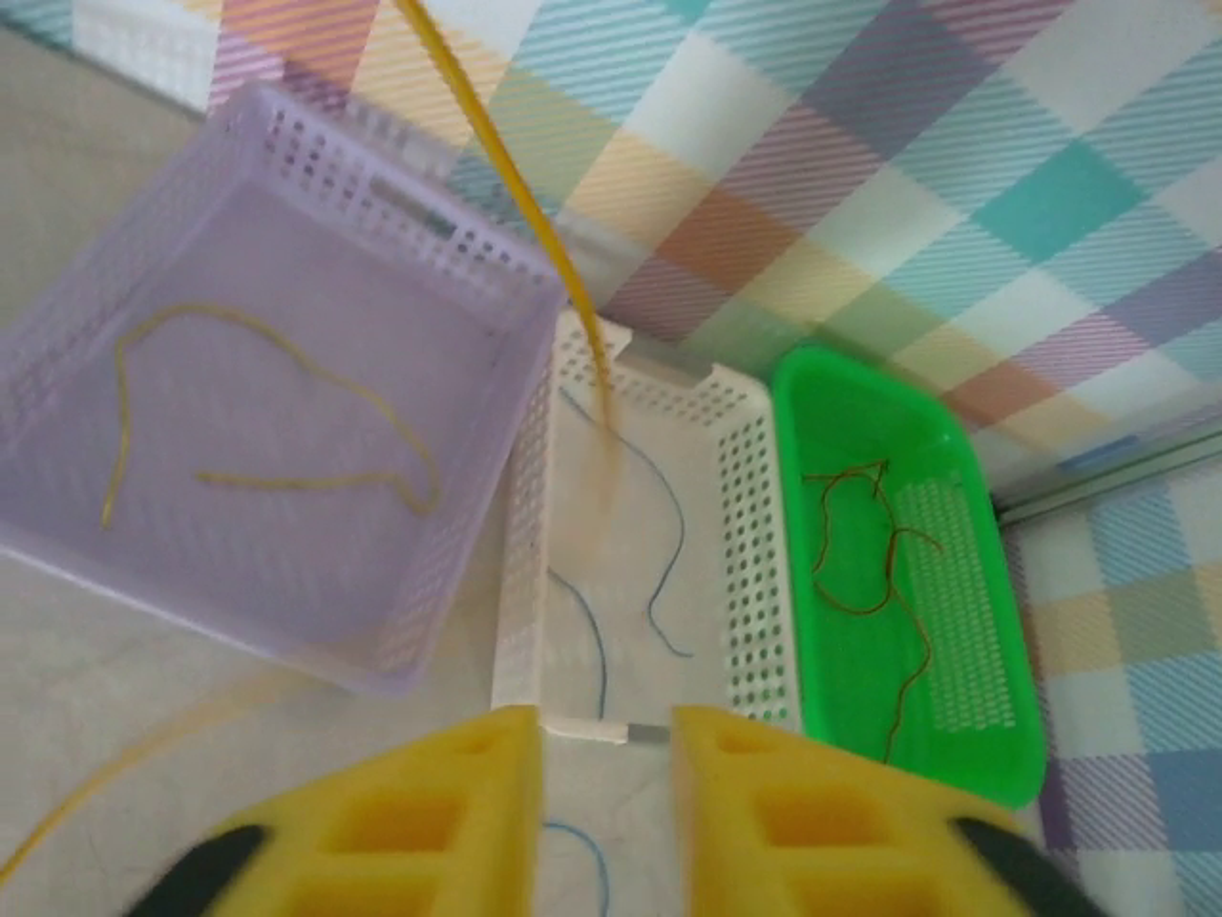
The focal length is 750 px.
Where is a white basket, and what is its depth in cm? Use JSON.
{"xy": [694, 415], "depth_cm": 66.0}
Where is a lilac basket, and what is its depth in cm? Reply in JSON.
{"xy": [277, 220], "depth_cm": 54.9}
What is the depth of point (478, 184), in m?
0.593
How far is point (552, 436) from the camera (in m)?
0.500
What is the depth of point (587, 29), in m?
0.479
